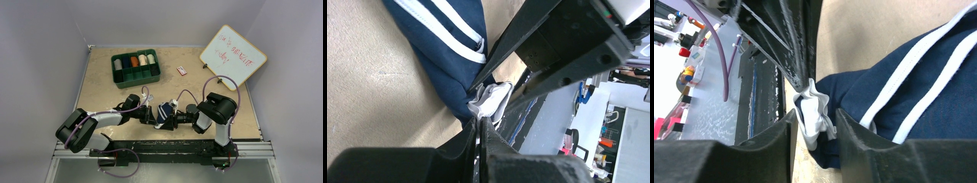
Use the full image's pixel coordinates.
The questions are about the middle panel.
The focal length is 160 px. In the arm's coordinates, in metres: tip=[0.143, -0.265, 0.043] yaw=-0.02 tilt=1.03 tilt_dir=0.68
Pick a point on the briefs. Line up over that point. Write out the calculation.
Briefs: pixel (444, 57)
Going straight down, the gripper lands at: (452, 110)
Offset right in the picture ~ -0.025 m
Offset up in the picture ~ 0.057 m
Picture right, in the arm's axes = (cos(yaw), sin(yaw)) = (cos(-0.02), sin(-0.02)) = (1.000, -0.020)
Picture up, in the arm's axes = (-sin(yaw), cos(yaw)) = (0.020, 1.000)
Move = offset right * picture right + offset up * picture up = -0.025 * (1.000, -0.020) + 0.057 * (0.020, 1.000) = (-0.024, 0.058) m
Target = tip + move = (0.143, -0.265) + (-0.024, 0.058) = (0.119, -0.207) m
Distance to move = sqrt((-0.024)**2 + 0.058**2) = 0.063 m
Lined up before moving (within 0.02 m)? 0.063 >= 0.02, so no
